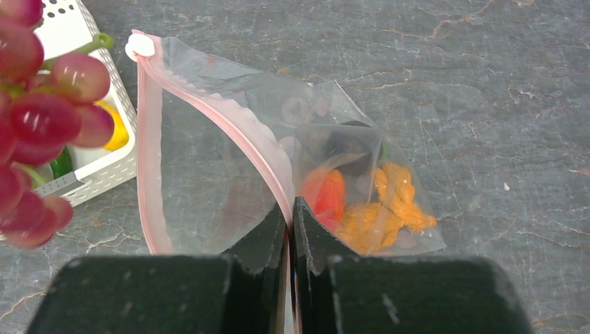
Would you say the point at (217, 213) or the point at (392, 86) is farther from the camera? the point at (392, 86)
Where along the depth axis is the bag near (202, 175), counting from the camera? About 376 millimeters.
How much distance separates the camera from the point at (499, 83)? Roughly 428 millimeters from the viewpoint.
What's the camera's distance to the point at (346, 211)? I'd say 351 millimeters.
